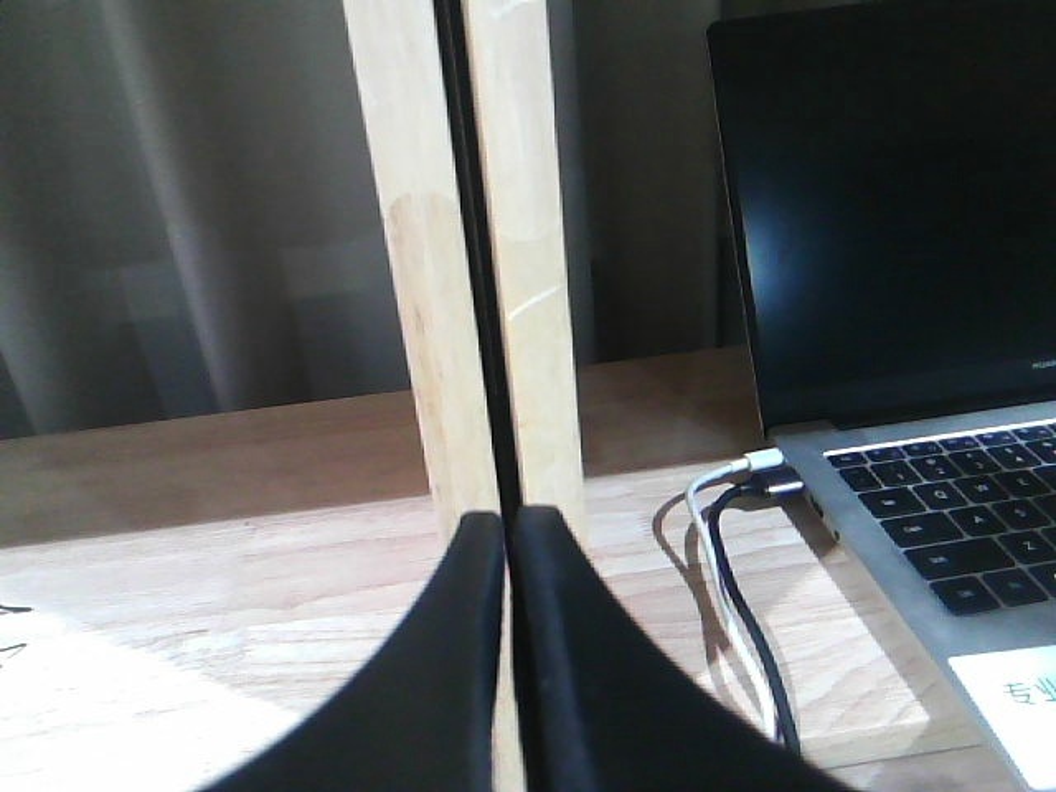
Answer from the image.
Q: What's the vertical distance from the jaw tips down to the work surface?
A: The drop is 6.4 inches.
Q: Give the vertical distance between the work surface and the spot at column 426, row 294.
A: Its height is 7.1 inches.
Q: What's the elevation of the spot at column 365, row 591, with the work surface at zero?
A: Its height is 0.0 inches.
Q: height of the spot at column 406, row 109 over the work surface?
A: It's 8.6 inches up.
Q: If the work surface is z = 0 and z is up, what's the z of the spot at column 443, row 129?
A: It's 8.4 inches up.
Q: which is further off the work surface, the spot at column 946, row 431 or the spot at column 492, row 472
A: It's the spot at column 492, row 472.
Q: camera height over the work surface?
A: It's 9.4 inches up.
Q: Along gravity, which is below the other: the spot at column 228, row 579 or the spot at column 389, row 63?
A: The spot at column 228, row 579 is lower.
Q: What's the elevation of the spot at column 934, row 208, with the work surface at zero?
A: Its height is 4.3 inches.
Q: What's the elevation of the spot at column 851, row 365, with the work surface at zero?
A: It's 1.6 inches up.
